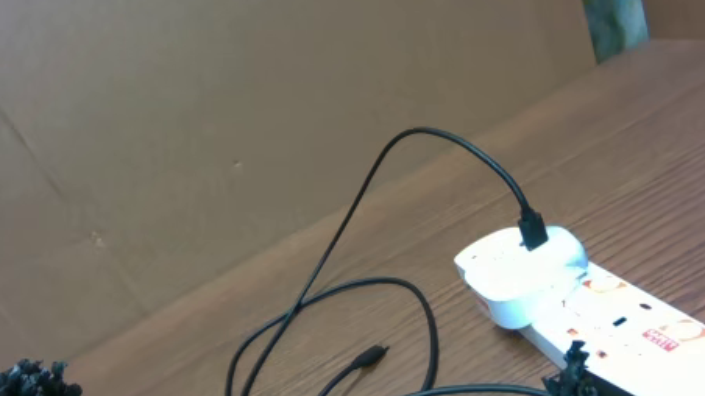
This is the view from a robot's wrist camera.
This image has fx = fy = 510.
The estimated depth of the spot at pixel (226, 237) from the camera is 0.621 meters.
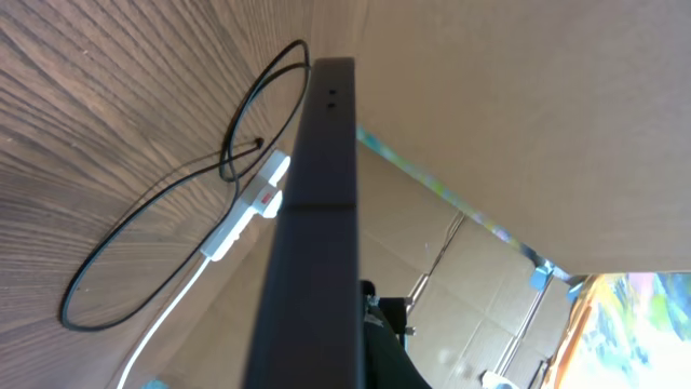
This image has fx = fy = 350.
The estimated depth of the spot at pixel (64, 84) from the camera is 0.179 meters.
